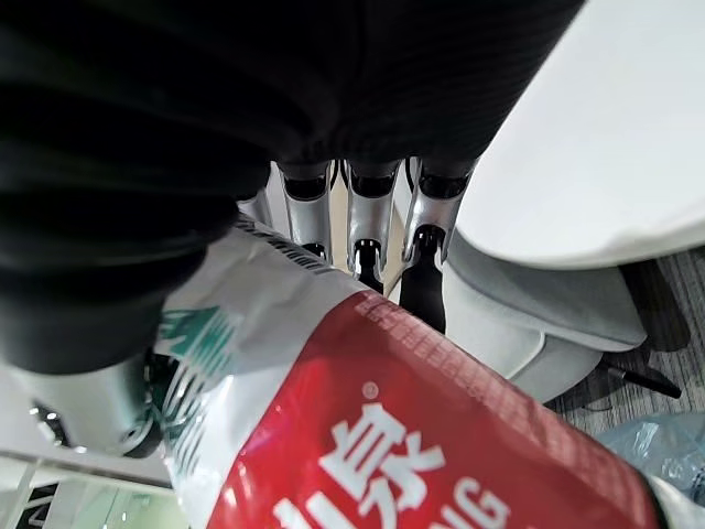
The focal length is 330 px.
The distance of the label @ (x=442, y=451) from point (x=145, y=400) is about 2.4 in.
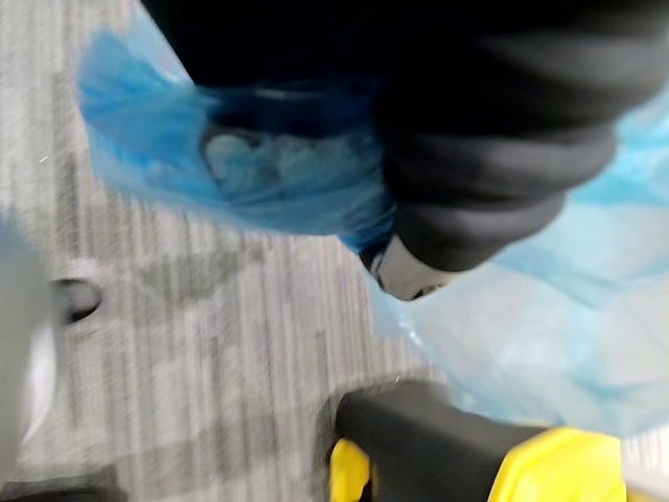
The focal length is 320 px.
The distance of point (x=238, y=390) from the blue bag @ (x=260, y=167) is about 23.5 in.
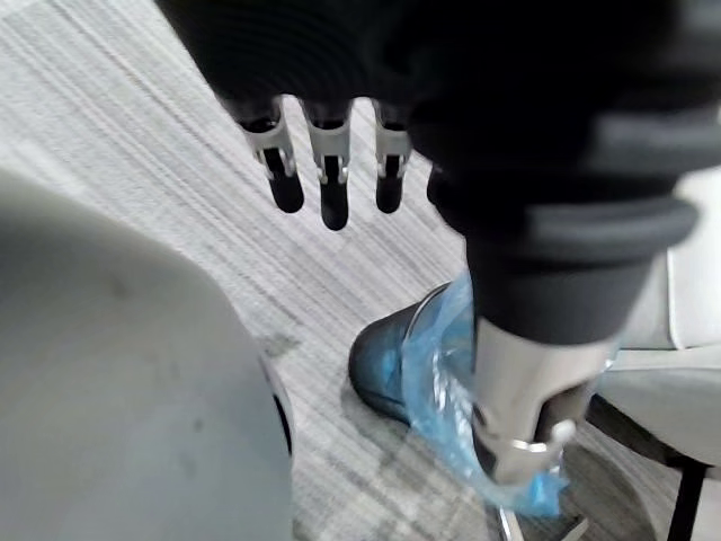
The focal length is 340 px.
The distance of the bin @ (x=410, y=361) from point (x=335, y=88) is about 12.9 in.
